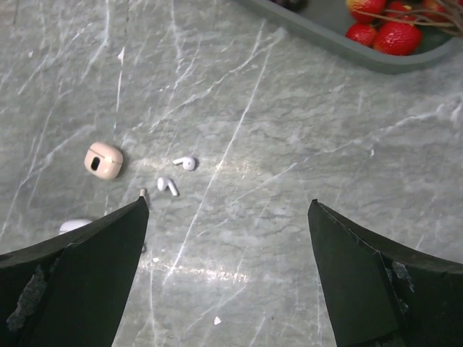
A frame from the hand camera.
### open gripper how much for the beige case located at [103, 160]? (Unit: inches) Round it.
About 2 in across.

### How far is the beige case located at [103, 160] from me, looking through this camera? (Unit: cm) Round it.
Close to 37 cm.

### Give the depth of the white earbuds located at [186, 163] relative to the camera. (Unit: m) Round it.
The white earbuds located at [186, 163] sits about 0.36 m away.

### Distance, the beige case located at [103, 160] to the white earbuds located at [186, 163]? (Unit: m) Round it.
About 0.11 m apart.

